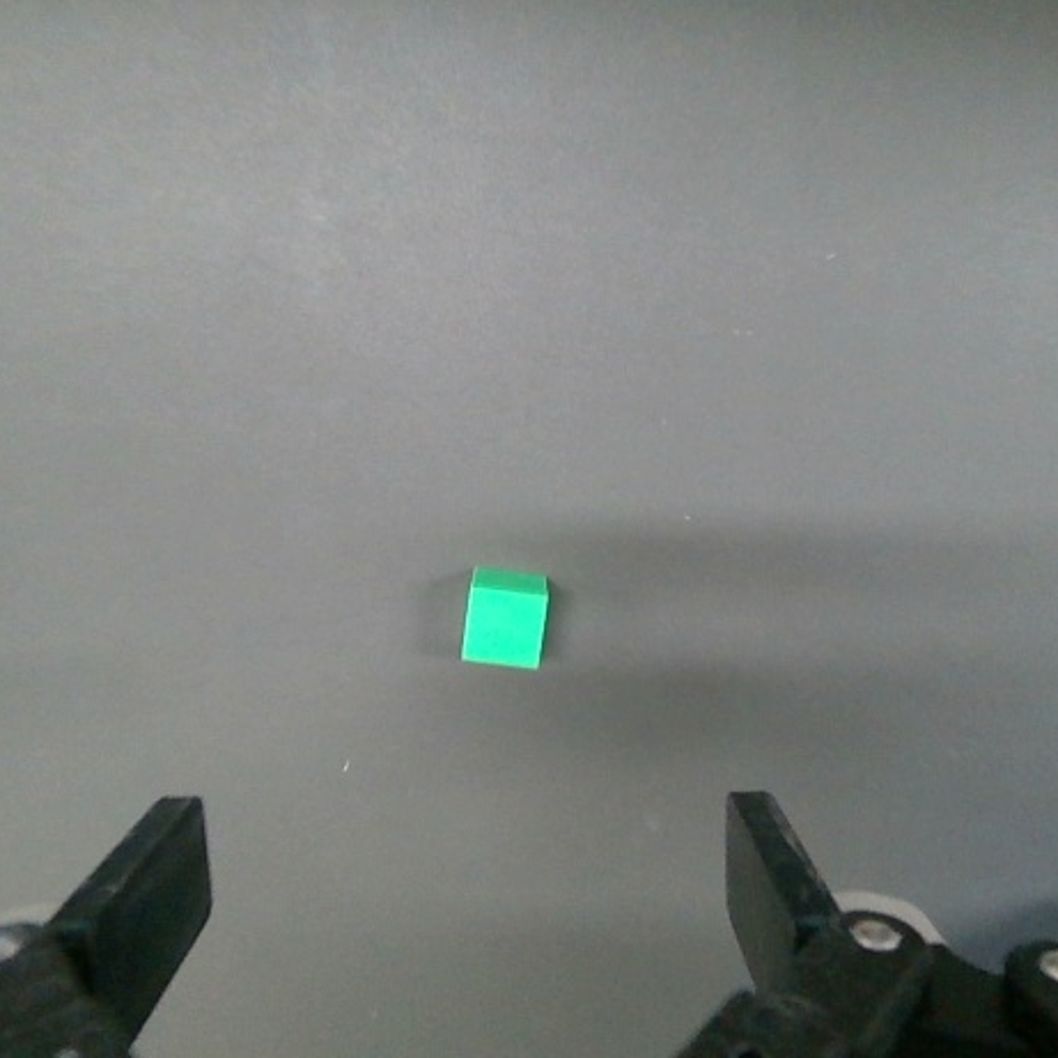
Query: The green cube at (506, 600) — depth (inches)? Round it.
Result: around 16 inches
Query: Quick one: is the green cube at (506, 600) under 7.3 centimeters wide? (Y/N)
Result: Y
